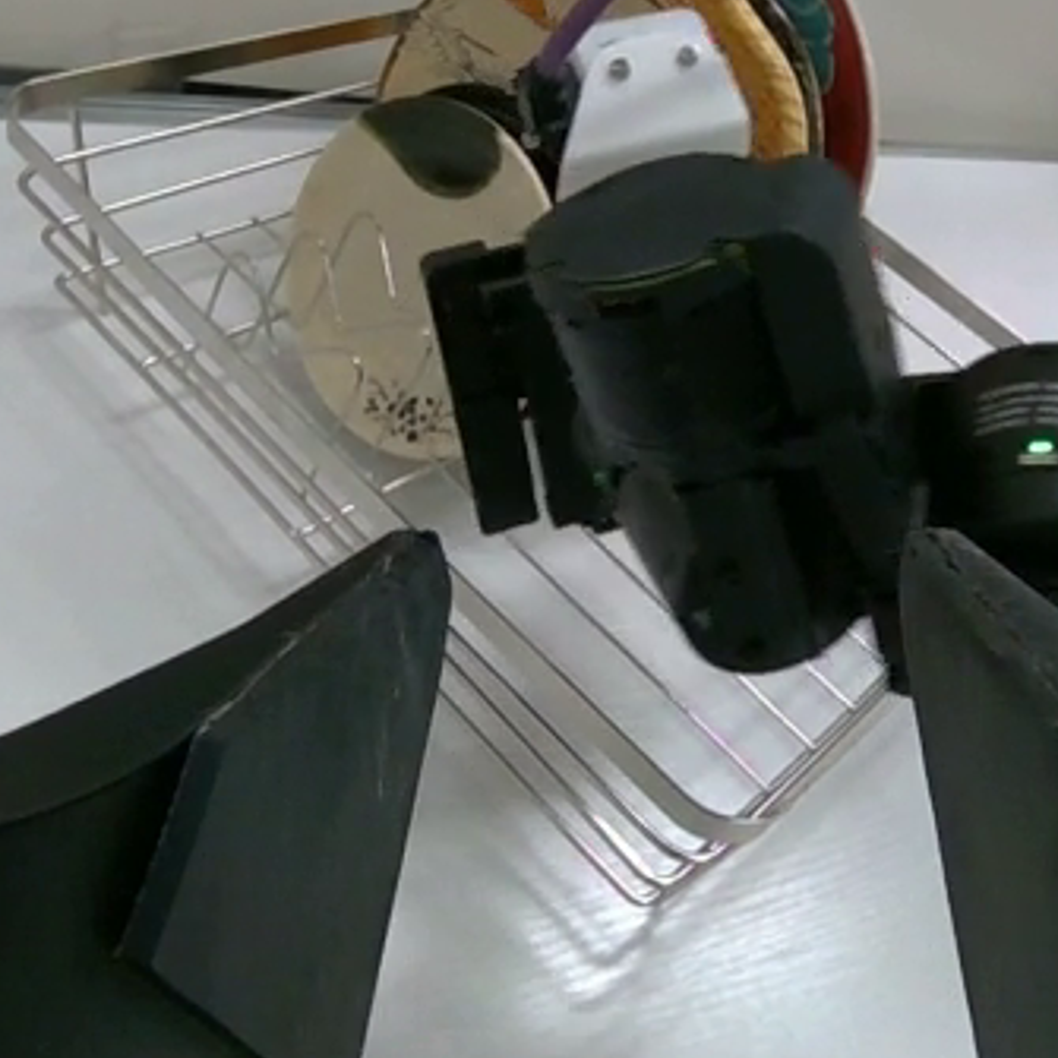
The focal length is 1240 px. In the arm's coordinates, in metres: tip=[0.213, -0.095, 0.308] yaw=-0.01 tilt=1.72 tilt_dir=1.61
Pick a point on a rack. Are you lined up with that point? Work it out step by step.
Rack: pixel (576, 652)
Going straight down, the gripper lands: below the picture
Offset right in the picture: about 0.043 m
Offset up in the picture: about 0.212 m
Picture right, in the arm's axes = (cos(yaw), sin(yaw)) = (cos(-0.01), sin(-0.01)) = (1.000, -0.010)
Picture up, in the arm's axes = (-sin(yaw), cos(yaw)) = (0.010, 1.000)
Move = offset right * picture right + offset up * picture up = 0.043 * (1.000, -0.010) + 0.212 * (0.010, 1.000) = (0.045, 0.212) m
Target = tip + move = (0.213, -0.095) + (0.045, 0.212) = (0.258, 0.117) m
Distance to move = sqrt(0.045^2 + 0.212^2) = 0.217 m
Lined up (within 0.02 m)? 0.217 >= 0.02, so no
